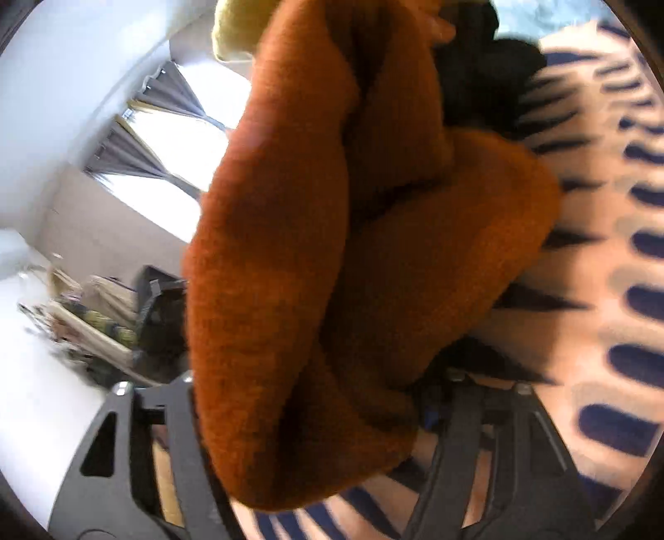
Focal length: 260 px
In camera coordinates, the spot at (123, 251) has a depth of 1.557 metres.
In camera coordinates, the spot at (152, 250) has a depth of 1.670 metres.
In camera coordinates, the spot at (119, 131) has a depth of 1.577 metres.
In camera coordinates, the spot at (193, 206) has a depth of 2.049 metres.
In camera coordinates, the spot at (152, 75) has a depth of 1.600 metres.
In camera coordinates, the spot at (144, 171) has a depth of 1.774 metres.
